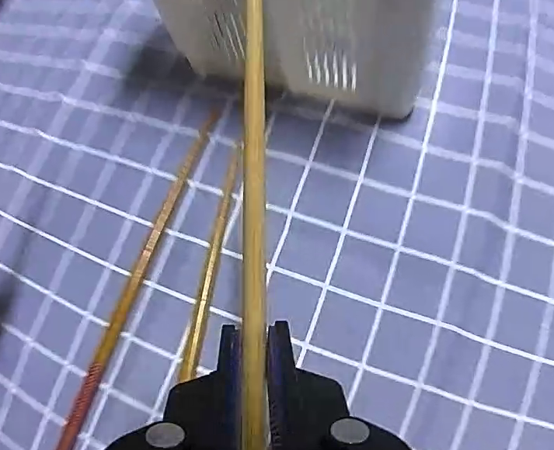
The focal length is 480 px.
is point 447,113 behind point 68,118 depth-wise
No.

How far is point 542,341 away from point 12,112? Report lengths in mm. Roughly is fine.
332

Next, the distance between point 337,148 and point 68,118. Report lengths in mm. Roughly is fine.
162

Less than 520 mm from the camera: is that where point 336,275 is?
Yes.

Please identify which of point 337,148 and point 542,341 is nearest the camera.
point 542,341

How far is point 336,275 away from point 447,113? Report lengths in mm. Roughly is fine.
103

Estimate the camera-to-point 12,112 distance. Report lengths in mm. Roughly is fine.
278

